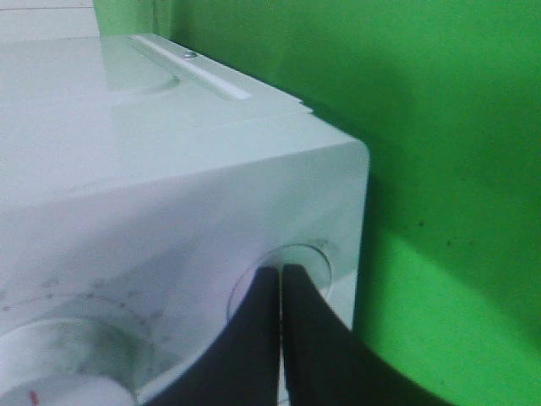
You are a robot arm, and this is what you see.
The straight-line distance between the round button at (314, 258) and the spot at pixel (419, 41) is 6.8 cm.
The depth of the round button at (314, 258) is 12.5 cm.
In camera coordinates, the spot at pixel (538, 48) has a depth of 9.0 cm.
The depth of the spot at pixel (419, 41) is 11.9 cm.
